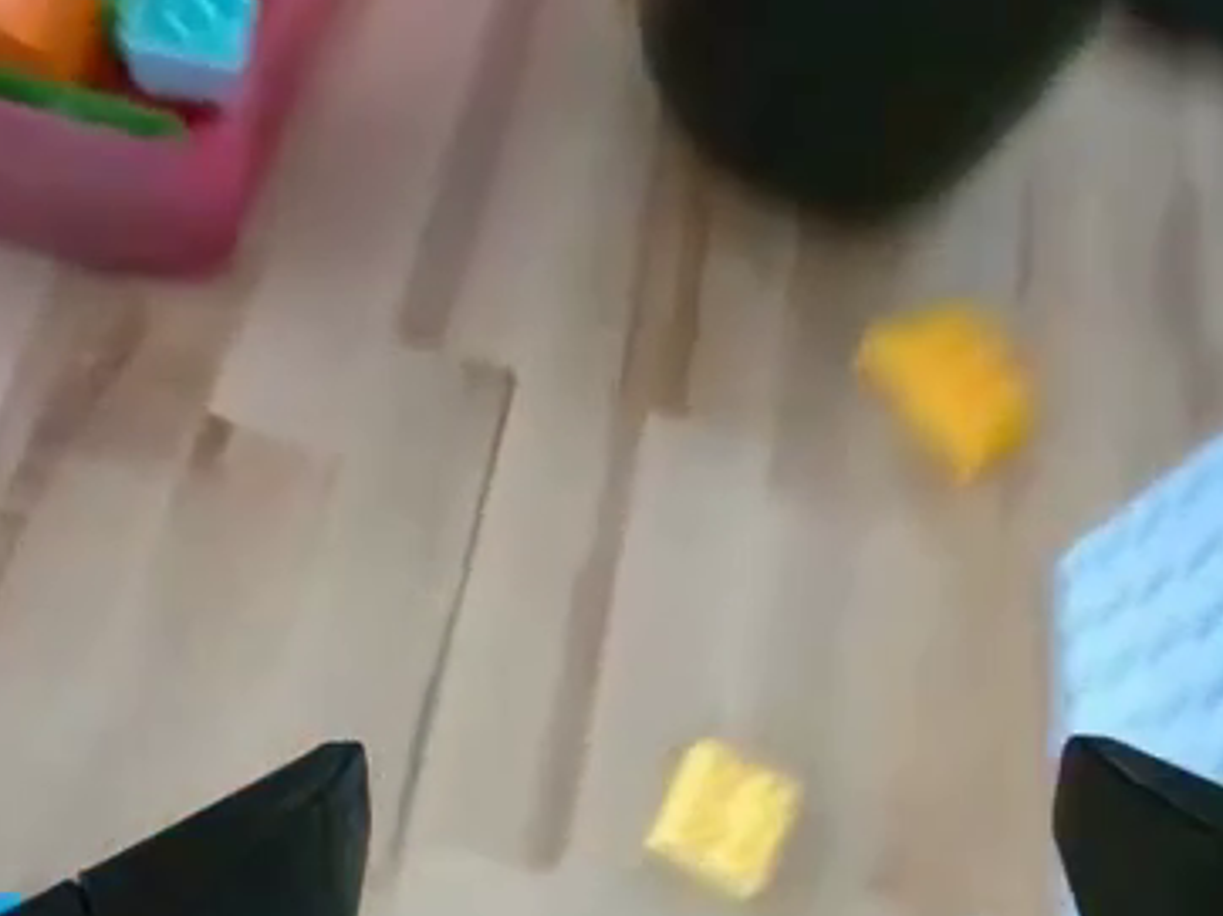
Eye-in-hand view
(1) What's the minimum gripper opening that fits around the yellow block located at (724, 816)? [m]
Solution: I'd put it at 0.035 meters.
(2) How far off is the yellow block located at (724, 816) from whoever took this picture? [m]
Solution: The depth is 0.293 meters.
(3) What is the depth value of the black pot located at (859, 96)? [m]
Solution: 0.347 meters.
